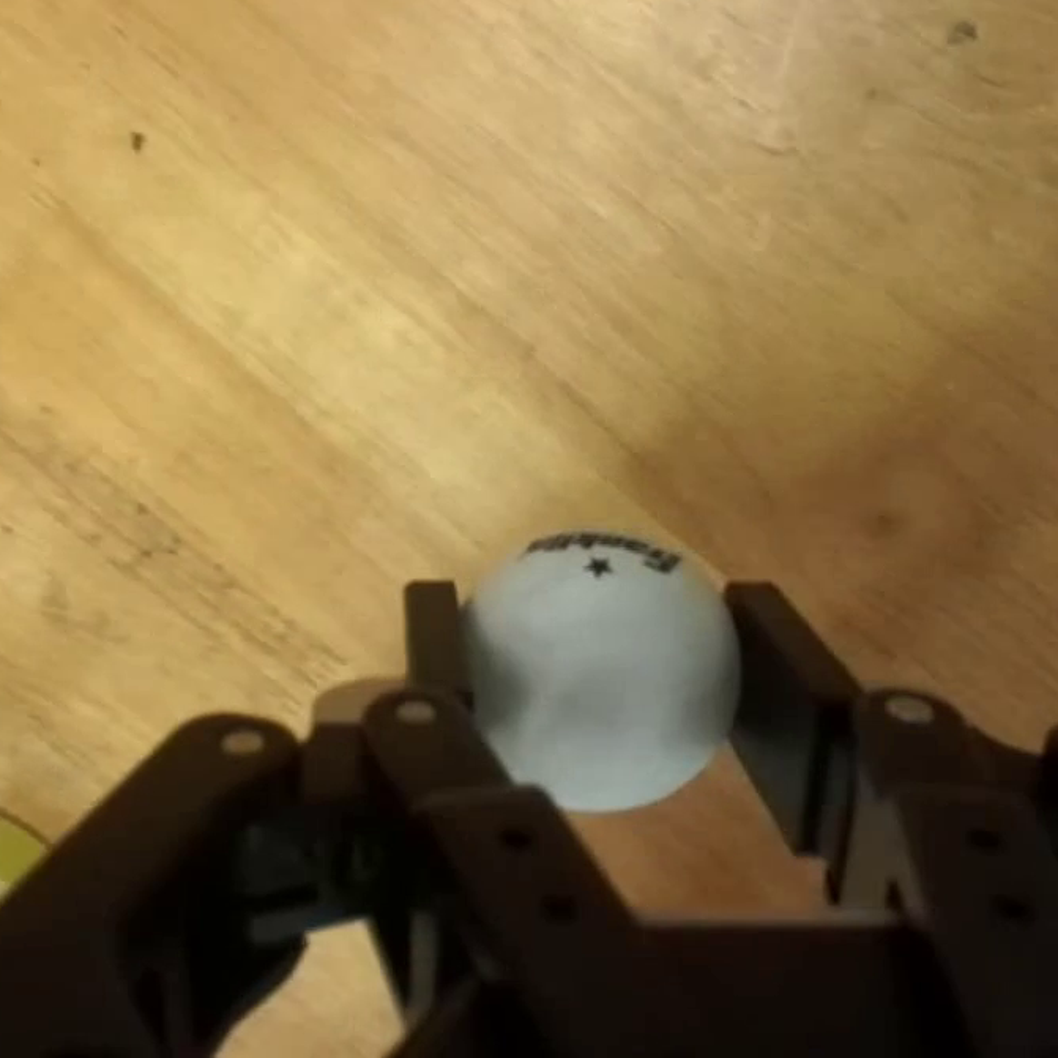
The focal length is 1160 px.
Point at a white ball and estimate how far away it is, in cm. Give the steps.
Location: (601, 634)
Opposite edges: (589, 532), (621, 809)
Apparent span = sqrt((621 - 589)**2 + (809 - 532)**2) = 279 px
Actual span ~ 3.8 cm
Distance = focal length * actual span / apparent span = 1160 * 3.8 / 279 = 15.8 cm
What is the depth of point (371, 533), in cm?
28.8
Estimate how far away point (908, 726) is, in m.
0.124
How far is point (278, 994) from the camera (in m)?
0.315
